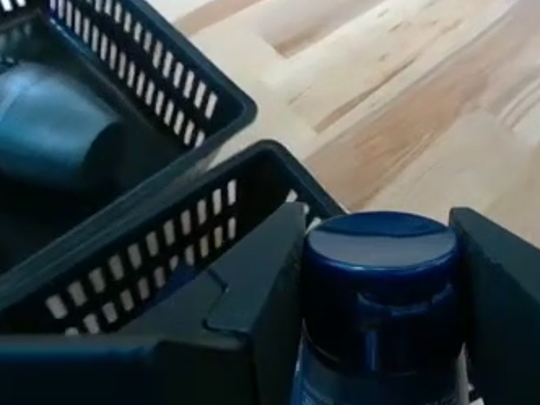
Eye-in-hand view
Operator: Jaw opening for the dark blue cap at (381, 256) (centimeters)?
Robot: 2.5
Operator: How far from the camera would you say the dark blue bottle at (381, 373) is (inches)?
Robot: 3.3
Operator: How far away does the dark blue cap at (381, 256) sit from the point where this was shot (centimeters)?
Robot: 8.7
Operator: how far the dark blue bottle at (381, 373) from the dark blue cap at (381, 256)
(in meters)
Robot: 0.018
